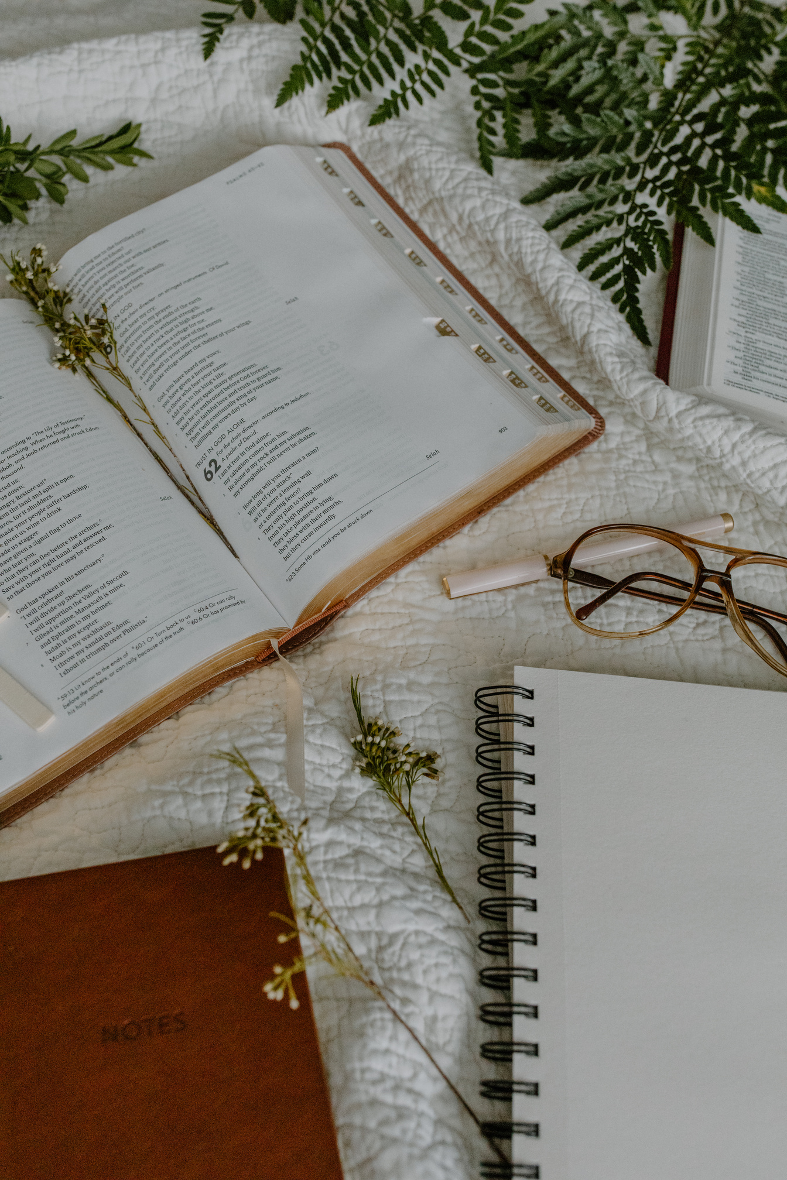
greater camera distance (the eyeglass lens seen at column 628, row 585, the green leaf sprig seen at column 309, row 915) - The eyeglass lens.
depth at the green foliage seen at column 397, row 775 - 39.8 cm.
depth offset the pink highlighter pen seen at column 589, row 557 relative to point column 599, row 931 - 8.2 cm.
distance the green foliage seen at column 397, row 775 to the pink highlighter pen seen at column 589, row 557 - 13.4 cm.
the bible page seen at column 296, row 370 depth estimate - 45.9 cm.
